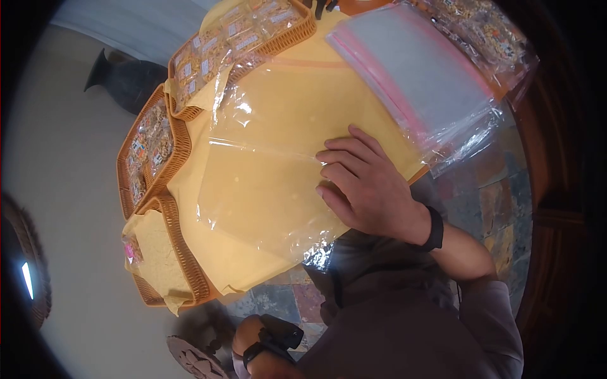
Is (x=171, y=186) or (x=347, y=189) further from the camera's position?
(x=171, y=186)

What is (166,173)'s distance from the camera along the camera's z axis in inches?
13.59

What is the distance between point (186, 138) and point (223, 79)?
0.149m

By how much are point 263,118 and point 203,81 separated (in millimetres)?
163

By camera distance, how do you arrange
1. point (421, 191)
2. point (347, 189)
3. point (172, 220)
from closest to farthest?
1. point (347, 189)
2. point (172, 220)
3. point (421, 191)

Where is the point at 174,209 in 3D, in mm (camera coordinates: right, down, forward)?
(-268, 56, 354)

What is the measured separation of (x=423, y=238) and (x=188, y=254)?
1.340 feet

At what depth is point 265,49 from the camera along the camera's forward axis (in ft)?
0.921

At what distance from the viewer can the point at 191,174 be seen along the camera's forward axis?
34.0cm

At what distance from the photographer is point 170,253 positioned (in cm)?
36.0

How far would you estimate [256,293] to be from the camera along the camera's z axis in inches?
43.26

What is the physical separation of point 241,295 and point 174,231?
1032mm

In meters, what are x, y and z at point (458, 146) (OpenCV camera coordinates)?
(0.231, -0.054, 0.207)

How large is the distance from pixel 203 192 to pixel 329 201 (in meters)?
0.229

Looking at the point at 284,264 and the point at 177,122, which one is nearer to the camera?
the point at 284,264

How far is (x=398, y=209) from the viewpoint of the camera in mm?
202

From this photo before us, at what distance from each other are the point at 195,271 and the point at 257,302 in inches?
38.01

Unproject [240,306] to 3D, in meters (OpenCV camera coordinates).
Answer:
(-0.407, 0.855, 1.118)

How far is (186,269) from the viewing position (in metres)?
0.311

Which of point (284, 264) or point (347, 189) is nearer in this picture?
point (347, 189)

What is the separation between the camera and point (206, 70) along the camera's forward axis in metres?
0.301

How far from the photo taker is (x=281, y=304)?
1031mm

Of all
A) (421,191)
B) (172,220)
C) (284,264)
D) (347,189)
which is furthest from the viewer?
(421,191)
